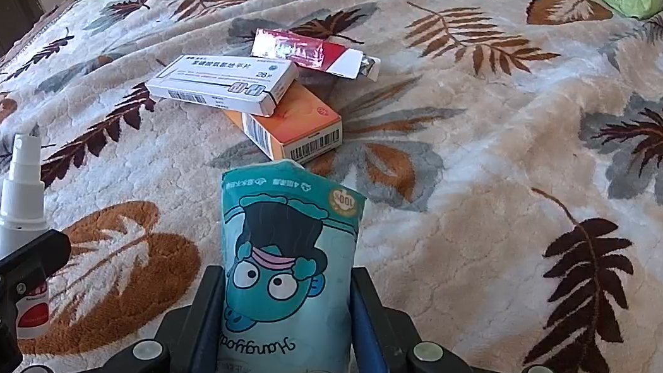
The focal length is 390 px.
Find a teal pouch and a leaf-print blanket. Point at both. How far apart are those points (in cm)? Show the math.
Teal pouch: at (288, 233), depth ≈ 10.9 cm
Leaf-print blanket: at (576, 179), depth ≈ 19.4 cm
Difference across the image ≈ 18.3 cm
Depth difference = 19.4 − 10.9 = 8.5 cm
Total distance = √(difference across the image² + depth difference²) = √(18.3² + 8.5²) = 20.2 cm
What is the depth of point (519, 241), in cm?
17.6
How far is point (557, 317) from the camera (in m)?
0.14
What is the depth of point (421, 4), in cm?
39.3
